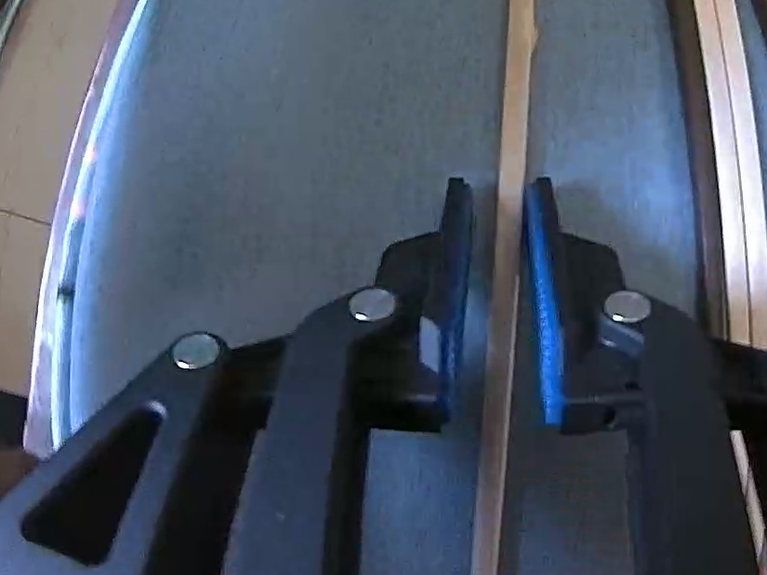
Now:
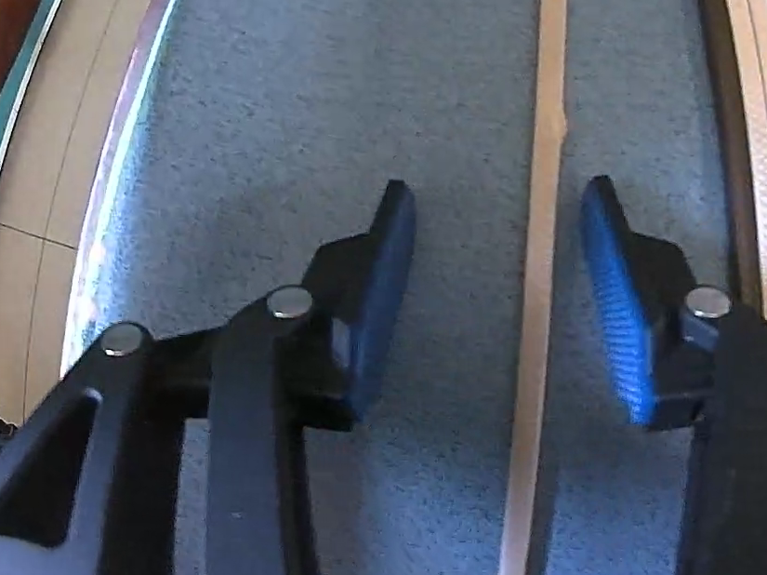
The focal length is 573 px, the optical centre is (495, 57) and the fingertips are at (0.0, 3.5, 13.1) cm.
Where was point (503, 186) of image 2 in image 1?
[475, 131]
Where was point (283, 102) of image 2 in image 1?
[268, 48]
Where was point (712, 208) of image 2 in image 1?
[674, 153]
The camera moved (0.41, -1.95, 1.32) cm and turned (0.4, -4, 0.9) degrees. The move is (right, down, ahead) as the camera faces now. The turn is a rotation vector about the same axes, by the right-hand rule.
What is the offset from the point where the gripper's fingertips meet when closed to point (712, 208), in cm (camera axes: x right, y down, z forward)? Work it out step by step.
In image 1: (674, 153)
Lens distortion: too large to triangulate
Depth ≈ 12.3 cm
Right of the camera ≈ 5.0 cm
Down from the camera ≈ 3.5 cm
From the fingertips = (right, down, depth) − fingertips = (5.0, 3.5, 12.3) − (0.0, 3.5, 13.1) = (5.0, 0.0, -0.8) cm
If I closed now, would that point be between the fingertips? no
